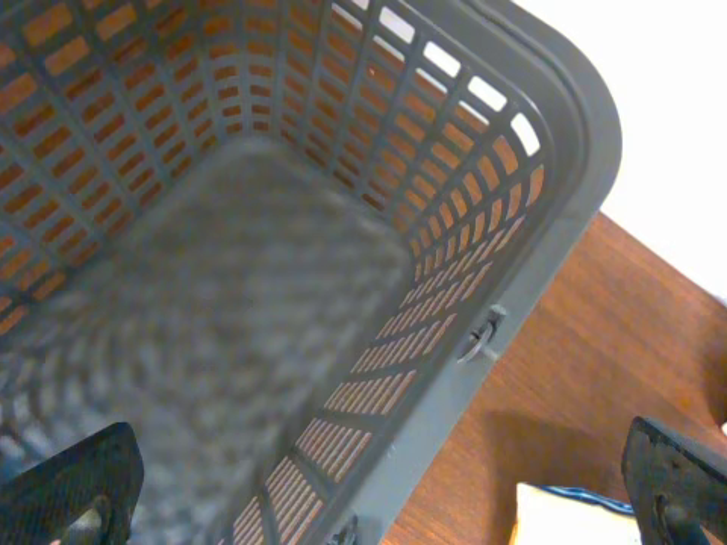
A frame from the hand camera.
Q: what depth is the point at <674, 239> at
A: 0.551 meters or so.
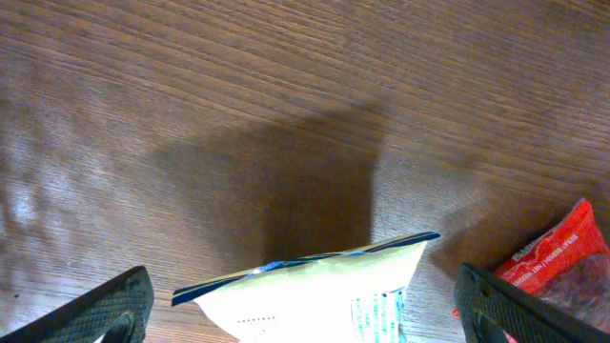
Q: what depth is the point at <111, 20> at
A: 0.159 meters or so.
